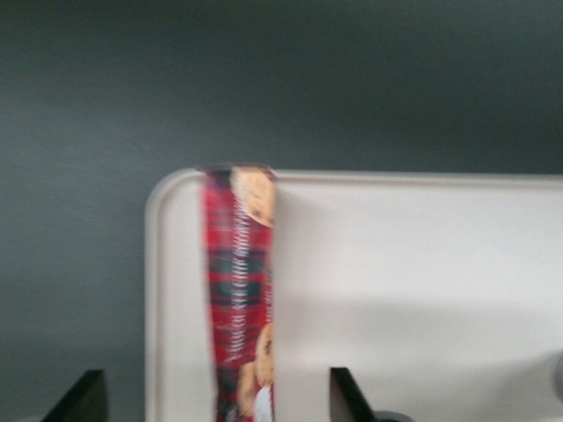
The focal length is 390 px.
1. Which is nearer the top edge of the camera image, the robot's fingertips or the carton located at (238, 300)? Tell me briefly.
The carton located at (238, 300) is closer to the top edge than the robot's fingertips.
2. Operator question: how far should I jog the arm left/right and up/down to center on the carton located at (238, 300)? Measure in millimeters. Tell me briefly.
10 millimetres right and 16 millimetres up.
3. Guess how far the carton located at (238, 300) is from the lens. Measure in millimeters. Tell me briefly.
206 millimetres from the camera.
